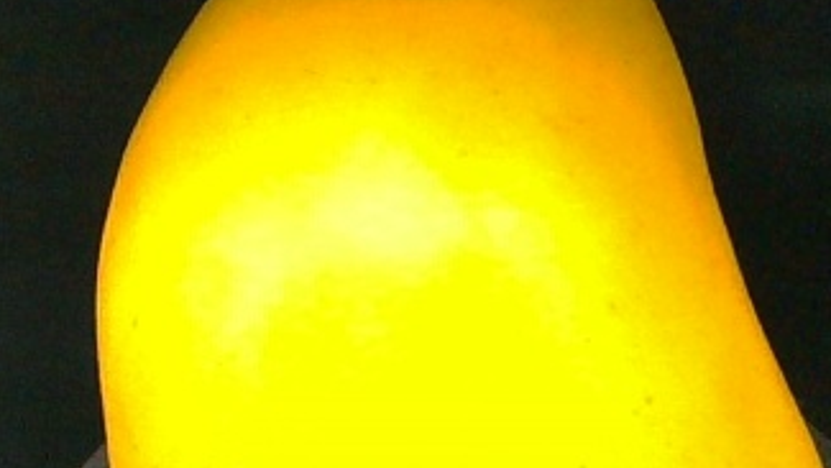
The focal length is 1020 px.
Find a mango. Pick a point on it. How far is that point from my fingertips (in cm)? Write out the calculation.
Where the fingertips would meet: pixel (446, 448), depth ≈ 10.0 cm
Mango: pixel (469, 359), depth ≈ 6.9 cm
Forward = object depth - fingertip depth = 6.9 - 10.0 = -3.1 cm
Right of the fingertips ≈ -0.1 cm
Down from the fingertips ≈ -1.3 cm
Total distance = sqrt(forward^2 + right^2 + down^2) = sqrt((-3.1)^2 + (-0.1)^2 + (-1.3)^2) = 3.4 cm
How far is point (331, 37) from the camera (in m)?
0.076
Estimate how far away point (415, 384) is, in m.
0.070
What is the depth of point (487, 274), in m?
0.069
